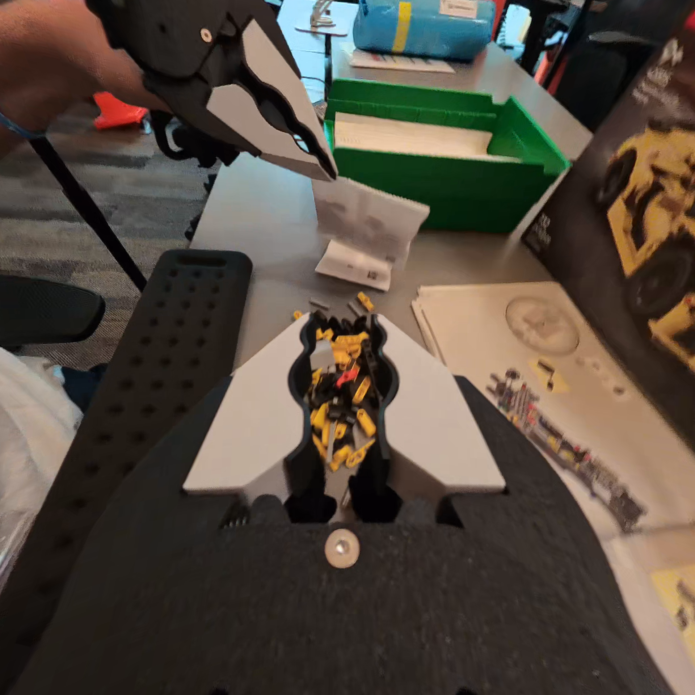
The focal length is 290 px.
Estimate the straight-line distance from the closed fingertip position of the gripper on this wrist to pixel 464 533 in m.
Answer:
0.114

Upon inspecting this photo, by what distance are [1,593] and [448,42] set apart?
1.280 metres

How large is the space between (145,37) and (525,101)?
3.005 ft

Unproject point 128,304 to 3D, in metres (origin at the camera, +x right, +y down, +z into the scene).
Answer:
(-0.850, -0.168, 1.133)

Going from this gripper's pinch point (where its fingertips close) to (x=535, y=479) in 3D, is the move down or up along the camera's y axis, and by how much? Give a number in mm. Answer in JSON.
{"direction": "down", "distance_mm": 44}

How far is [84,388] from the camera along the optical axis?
345 millimetres

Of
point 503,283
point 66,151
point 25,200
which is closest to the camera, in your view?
point 503,283

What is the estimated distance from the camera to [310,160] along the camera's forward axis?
229mm

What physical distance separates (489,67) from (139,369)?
1204 millimetres

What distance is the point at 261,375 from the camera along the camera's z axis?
3.73 inches

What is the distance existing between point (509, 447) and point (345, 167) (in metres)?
0.353

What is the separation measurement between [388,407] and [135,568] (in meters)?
0.062

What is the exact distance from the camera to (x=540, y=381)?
295 millimetres

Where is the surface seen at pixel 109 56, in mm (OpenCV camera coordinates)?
(-155, -189, 190)

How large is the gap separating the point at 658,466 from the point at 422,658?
0.338 meters

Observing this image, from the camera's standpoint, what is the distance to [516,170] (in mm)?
342

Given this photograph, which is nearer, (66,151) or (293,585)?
(293,585)

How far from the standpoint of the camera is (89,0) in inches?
5.99

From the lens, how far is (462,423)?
78 millimetres

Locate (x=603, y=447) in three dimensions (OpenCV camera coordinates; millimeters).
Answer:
(225, 88, 256)

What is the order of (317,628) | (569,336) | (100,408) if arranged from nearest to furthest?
(317,628)
(100,408)
(569,336)

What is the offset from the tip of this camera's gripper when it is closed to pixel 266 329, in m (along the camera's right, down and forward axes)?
(-0.084, -0.004, 0.152)

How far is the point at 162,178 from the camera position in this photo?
1583 mm

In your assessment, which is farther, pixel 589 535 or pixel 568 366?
pixel 568 366

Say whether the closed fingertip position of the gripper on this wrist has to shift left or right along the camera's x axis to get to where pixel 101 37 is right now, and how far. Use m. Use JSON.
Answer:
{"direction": "left", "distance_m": 0.156}

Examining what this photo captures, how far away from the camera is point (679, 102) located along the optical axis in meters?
0.252

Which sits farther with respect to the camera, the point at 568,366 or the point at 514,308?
the point at 514,308
